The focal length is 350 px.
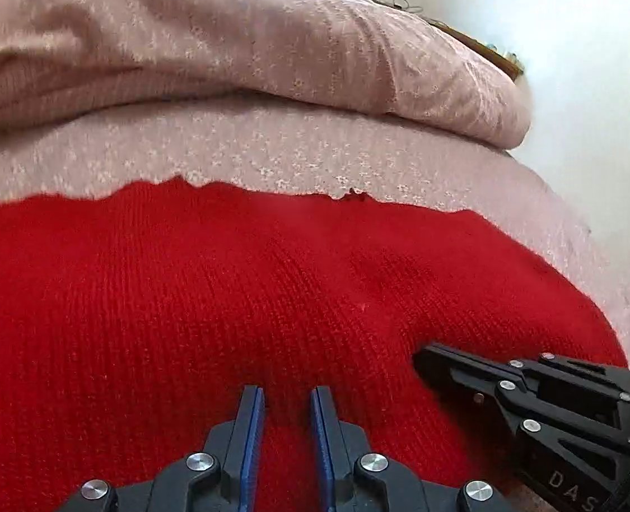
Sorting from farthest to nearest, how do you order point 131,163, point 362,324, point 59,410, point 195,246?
point 131,163 → point 195,246 → point 362,324 → point 59,410

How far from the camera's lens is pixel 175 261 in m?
0.143

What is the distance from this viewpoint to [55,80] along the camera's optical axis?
0.729ft

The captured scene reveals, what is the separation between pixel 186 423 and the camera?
9.6 centimetres

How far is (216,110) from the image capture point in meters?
0.340

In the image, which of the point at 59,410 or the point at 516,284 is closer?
the point at 59,410

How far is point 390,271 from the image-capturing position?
180mm

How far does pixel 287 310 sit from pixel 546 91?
204.4 cm

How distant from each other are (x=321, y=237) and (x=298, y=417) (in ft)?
0.348

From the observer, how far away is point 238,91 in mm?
365

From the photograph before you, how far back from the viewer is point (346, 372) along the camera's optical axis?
0.121 m

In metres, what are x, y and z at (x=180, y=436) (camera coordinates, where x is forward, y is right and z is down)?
(0.092, -0.043, 0.056)

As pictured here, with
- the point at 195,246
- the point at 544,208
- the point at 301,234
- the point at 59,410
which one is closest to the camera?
the point at 59,410

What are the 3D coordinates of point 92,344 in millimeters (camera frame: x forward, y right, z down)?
(97, -76, 28)

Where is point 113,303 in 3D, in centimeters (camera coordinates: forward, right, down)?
(11.3, -7.5, 1.6)

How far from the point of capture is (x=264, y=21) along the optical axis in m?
0.299

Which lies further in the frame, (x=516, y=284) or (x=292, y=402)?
(x=516, y=284)

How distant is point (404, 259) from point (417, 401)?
8.6 centimetres

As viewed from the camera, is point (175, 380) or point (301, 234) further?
point (301, 234)

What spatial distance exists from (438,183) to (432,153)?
95mm

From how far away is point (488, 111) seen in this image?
1.892 ft

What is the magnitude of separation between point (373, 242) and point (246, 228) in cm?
7.4
